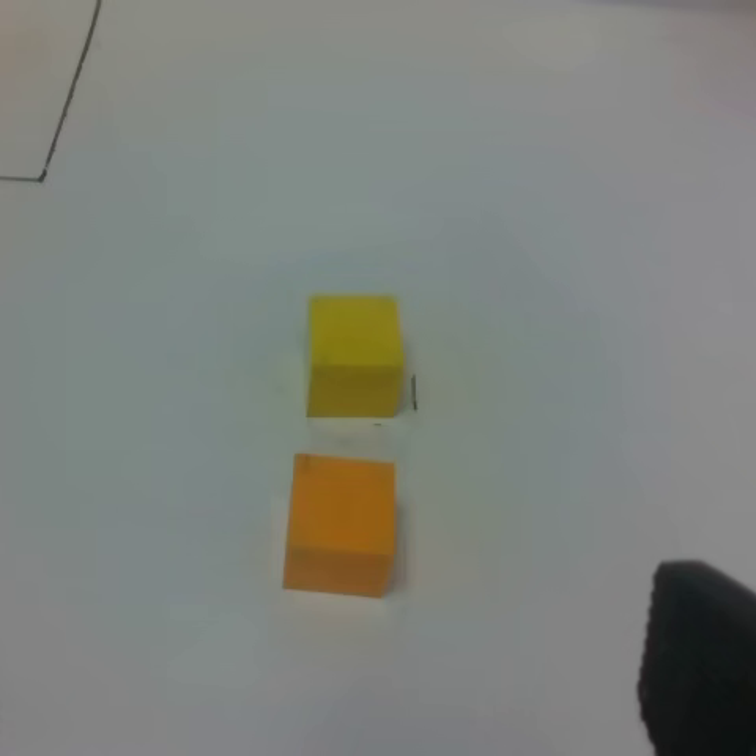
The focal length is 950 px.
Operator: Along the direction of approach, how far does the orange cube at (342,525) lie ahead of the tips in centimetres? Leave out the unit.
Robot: 20.9
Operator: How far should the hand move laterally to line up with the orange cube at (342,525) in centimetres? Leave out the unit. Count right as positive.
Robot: +2.5
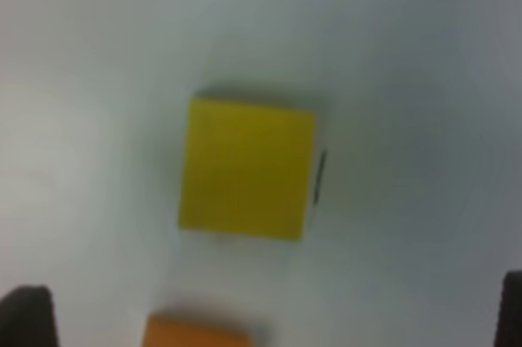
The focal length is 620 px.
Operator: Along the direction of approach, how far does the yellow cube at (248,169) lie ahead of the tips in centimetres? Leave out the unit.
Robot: 7.7
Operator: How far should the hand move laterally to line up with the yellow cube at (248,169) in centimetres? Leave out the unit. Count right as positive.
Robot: -0.4
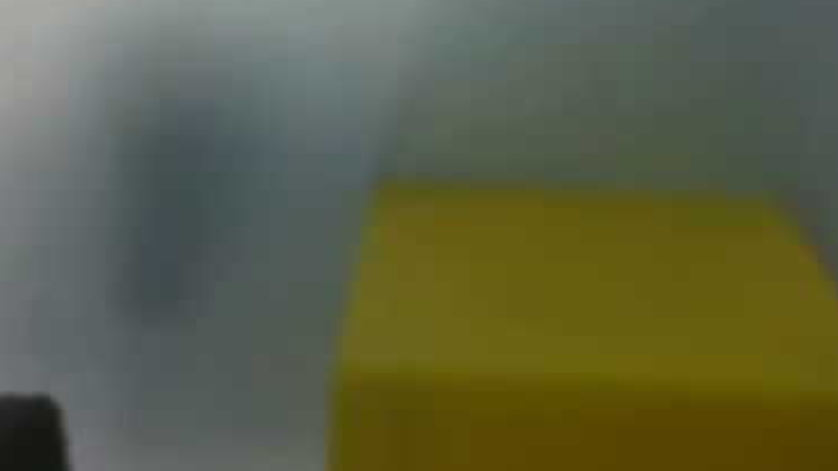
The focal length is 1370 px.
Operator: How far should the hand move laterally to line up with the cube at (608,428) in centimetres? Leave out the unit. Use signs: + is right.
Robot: +0.5
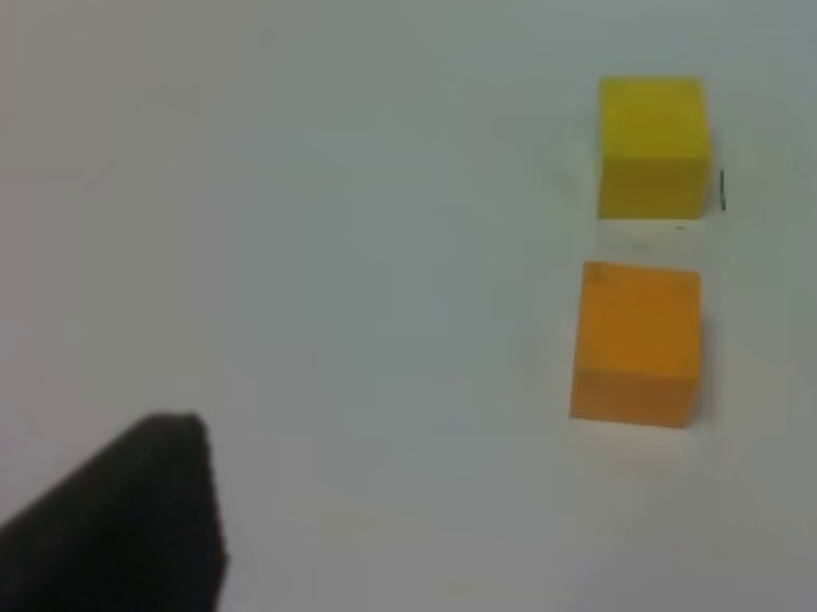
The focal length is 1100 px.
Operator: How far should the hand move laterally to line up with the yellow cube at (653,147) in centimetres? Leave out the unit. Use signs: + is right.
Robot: +3.5
